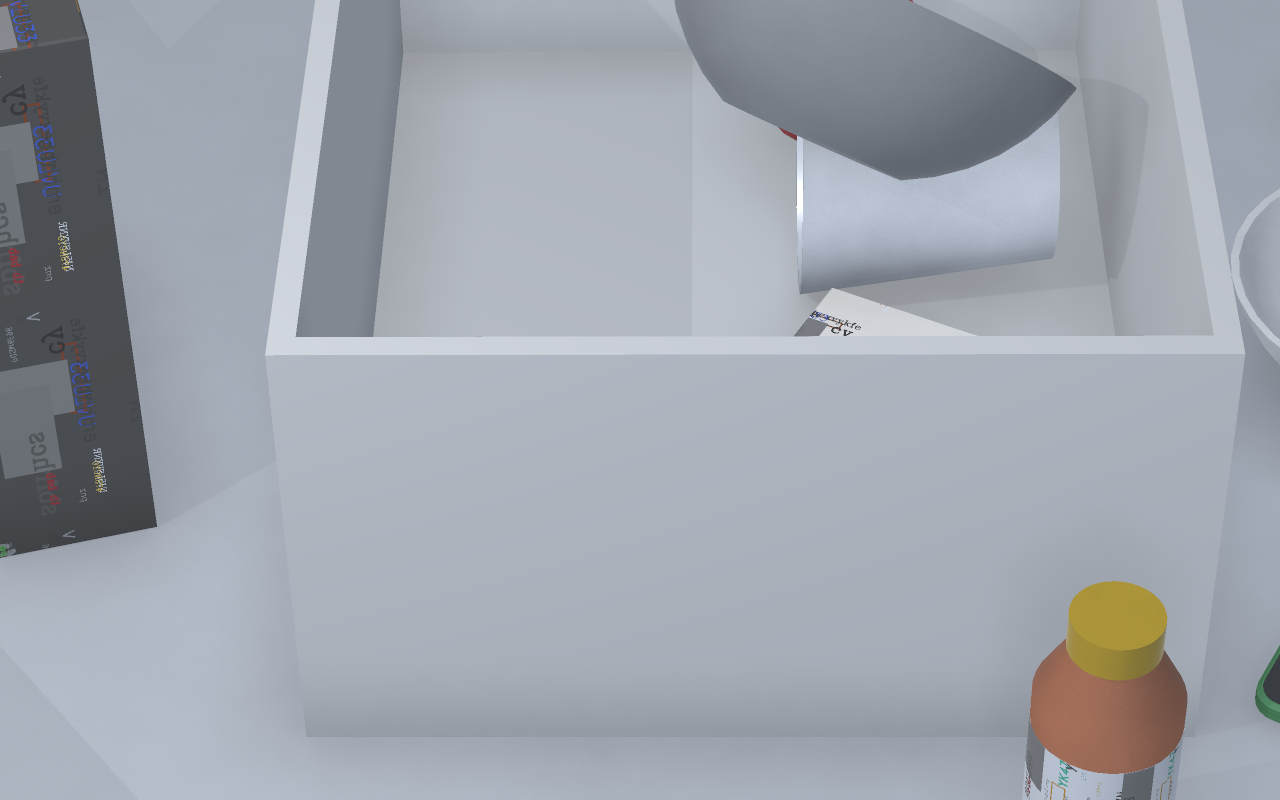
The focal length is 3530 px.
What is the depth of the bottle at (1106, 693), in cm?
107.0
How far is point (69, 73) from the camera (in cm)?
113.9
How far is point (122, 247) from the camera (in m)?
1.397
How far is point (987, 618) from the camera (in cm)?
115.6
